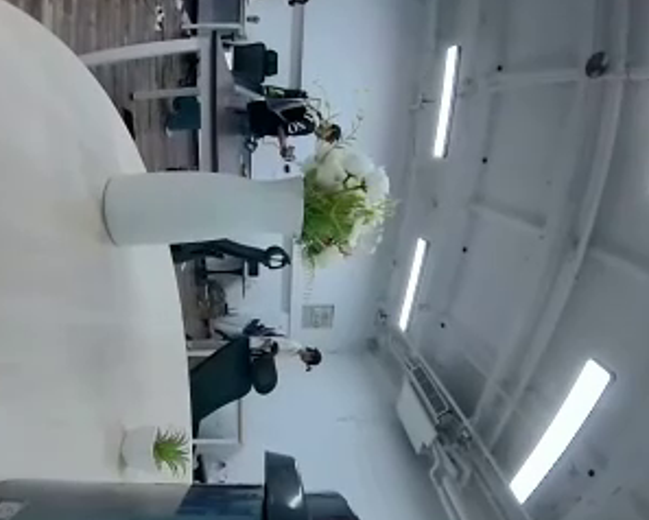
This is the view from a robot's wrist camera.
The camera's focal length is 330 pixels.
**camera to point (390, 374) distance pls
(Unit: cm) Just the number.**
536

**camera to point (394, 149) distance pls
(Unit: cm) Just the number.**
503

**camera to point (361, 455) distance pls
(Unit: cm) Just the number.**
363

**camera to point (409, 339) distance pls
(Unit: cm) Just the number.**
466

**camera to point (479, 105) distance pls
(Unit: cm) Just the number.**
392

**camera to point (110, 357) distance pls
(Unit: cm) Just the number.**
33

